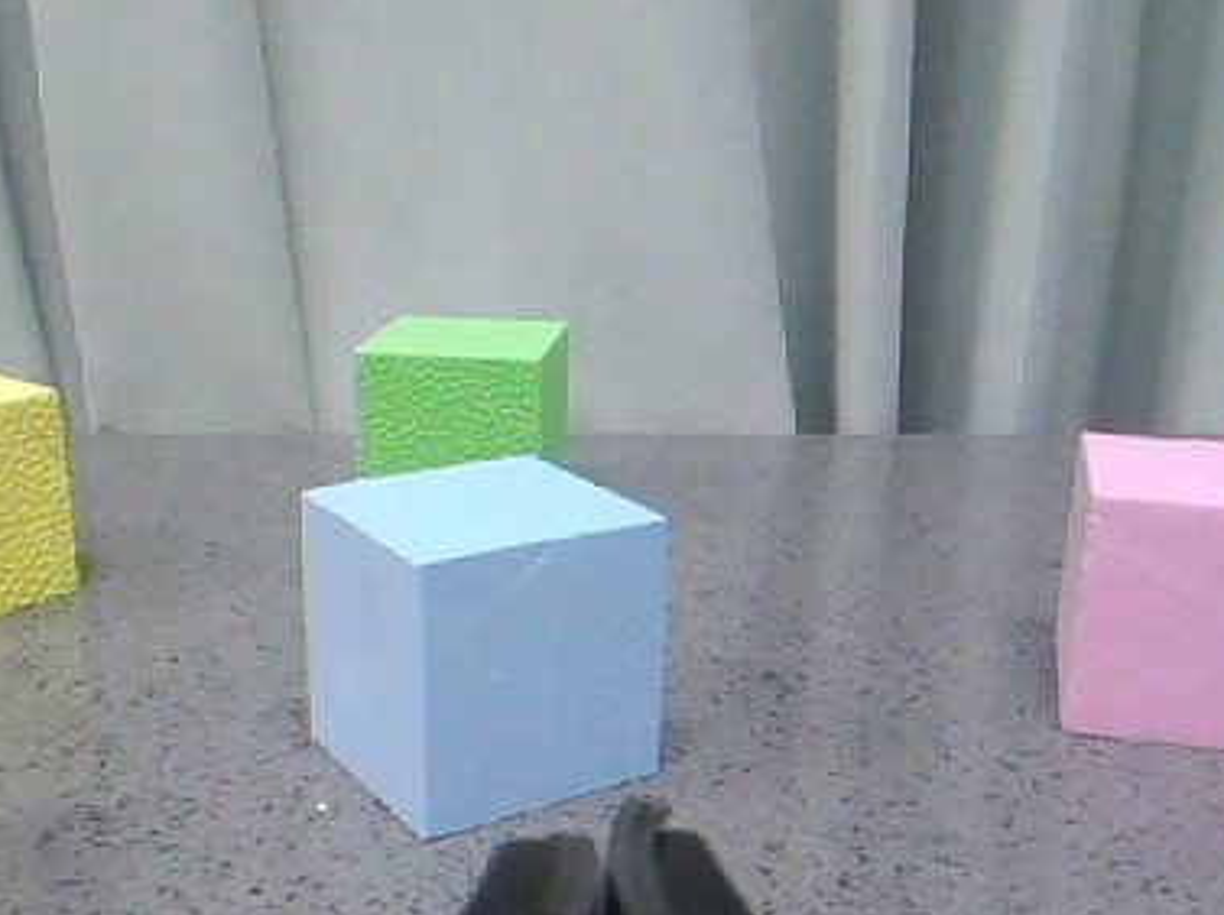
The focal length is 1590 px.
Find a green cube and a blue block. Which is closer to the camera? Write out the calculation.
Green cube: pixel (452, 390), depth ≈ 50.0 cm
Blue block: pixel (482, 595), depth ≈ 32.0 cm
Comparison: 32.0 < 50.0
Closer: blue block
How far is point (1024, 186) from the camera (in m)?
0.64
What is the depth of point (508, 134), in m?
0.61
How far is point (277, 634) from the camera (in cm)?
43.7
